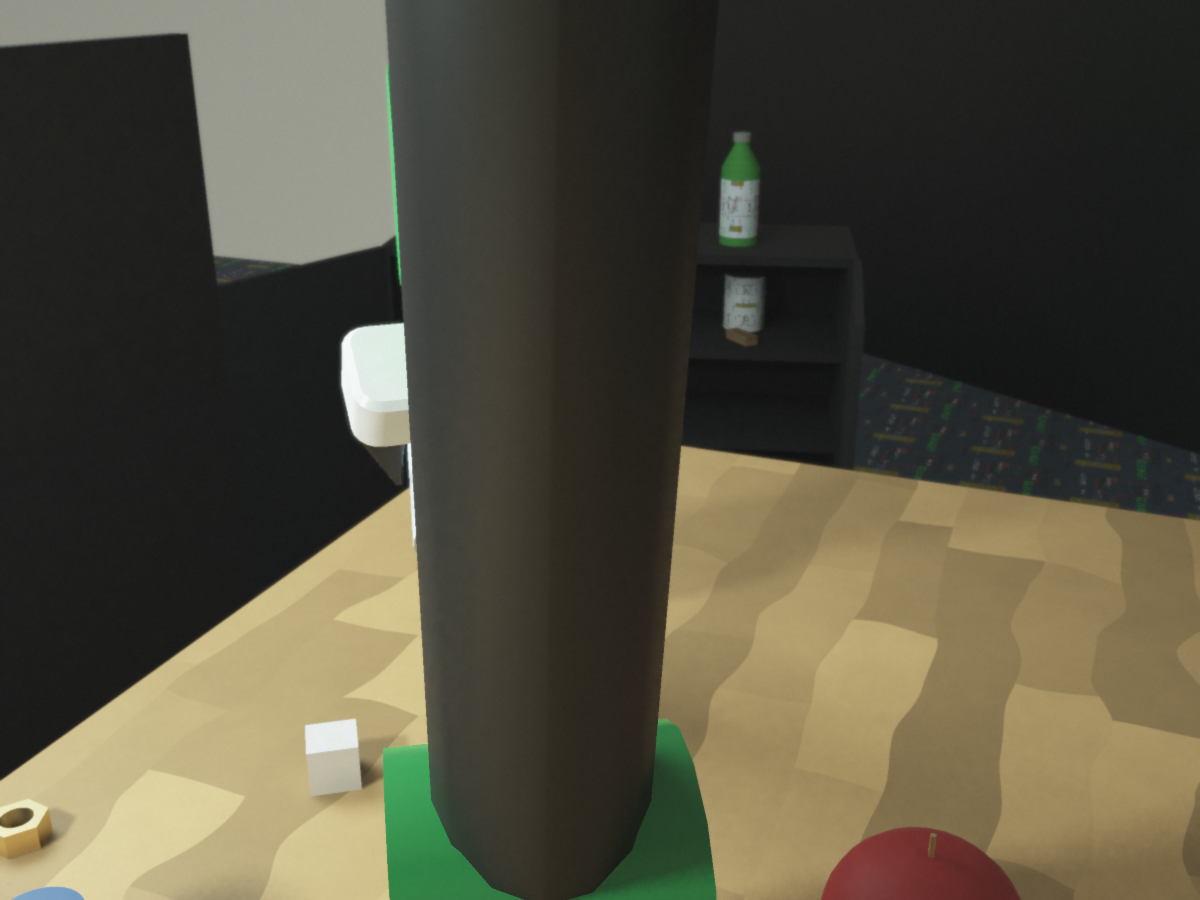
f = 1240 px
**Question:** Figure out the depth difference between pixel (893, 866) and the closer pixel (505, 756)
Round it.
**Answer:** 14cm

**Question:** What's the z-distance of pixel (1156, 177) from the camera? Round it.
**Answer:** 351cm

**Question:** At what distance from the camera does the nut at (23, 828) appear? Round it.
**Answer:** 61cm

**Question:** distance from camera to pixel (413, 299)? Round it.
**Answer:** 29cm

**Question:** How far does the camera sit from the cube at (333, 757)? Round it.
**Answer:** 65cm

